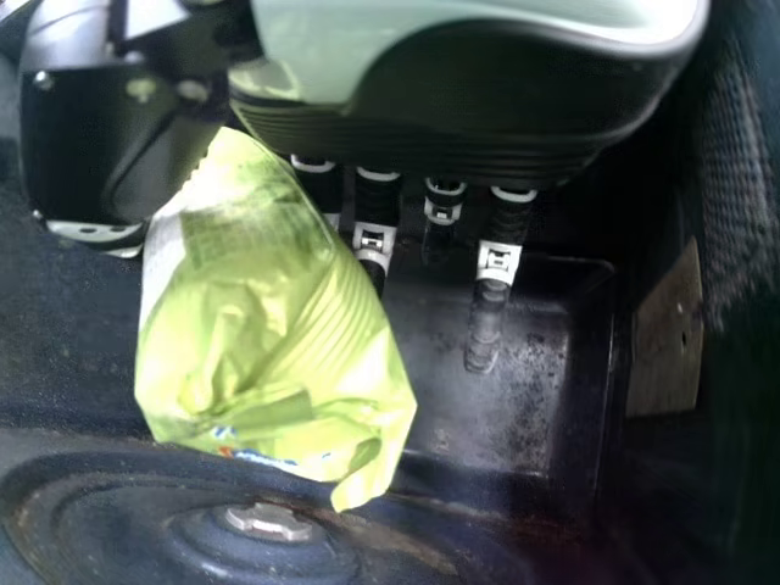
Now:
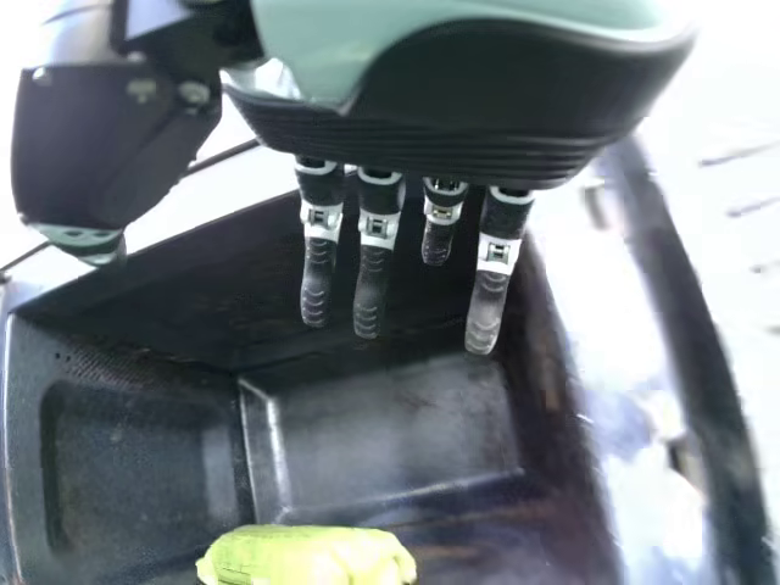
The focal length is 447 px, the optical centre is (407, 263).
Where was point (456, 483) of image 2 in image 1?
[459, 459]
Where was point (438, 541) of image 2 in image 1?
[409, 527]
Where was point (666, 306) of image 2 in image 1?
out of view
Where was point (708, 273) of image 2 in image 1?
out of view
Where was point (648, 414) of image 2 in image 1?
out of view
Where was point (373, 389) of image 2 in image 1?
[407, 307]
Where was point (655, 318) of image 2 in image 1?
out of view
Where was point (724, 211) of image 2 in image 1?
out of view
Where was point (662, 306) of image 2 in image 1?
out of view
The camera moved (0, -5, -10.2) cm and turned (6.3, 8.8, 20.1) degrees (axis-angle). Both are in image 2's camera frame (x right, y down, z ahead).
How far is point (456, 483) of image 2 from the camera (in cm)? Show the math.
Same point in image 1: (459, 459)
Lens distortion: too large to triangulate
Depth ≈ 40.9 cm
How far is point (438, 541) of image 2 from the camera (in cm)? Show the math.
Same point in image 1: (409, 527)
Lens distortion: too large to triangulate
Depth ≈ 31.4 cm
